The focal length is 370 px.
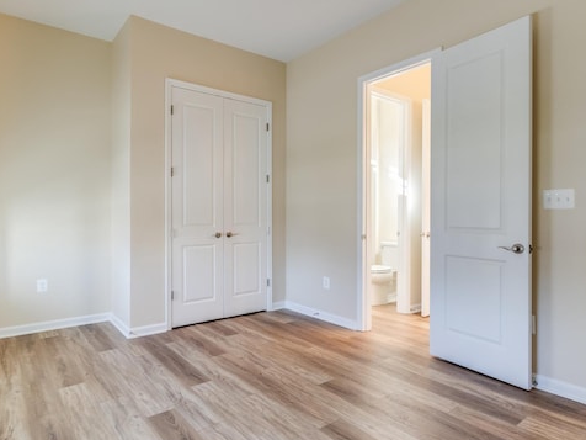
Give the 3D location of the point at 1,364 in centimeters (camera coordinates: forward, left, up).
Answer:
(248, 210, -104)

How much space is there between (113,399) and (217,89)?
2886 mm

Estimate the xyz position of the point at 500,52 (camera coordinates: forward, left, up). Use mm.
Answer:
(2470, -1299, 1057)

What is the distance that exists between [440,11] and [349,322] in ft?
8.80

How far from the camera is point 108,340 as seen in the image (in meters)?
3.02

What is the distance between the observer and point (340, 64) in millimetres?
3656

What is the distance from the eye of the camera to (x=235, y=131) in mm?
3852

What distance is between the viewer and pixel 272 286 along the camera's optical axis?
416cm

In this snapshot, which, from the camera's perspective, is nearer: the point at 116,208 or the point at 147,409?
the point at 147,409

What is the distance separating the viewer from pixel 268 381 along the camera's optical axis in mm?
2390

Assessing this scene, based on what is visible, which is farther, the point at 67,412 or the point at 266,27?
the point at 266,27

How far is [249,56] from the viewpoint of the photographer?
3972 millimetres

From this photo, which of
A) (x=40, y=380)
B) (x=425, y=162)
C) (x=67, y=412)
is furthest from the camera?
(x=425, y=162)

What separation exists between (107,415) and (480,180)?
2.68 metres

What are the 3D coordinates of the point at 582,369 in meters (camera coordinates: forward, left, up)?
(2.25, -1.64, -0.85)

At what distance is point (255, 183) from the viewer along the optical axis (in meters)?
4.02

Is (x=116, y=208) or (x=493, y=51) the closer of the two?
(x=493, y=51)

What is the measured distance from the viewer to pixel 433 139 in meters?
2.83

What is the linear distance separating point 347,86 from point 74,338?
3.36 metres

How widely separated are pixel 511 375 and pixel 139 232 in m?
2.95

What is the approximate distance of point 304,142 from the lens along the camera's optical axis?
405cm

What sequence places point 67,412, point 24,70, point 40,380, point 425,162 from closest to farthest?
point 67,412 → point 40,380 → point 24,70 → point 425,162

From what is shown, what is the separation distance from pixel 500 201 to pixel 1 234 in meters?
3.89
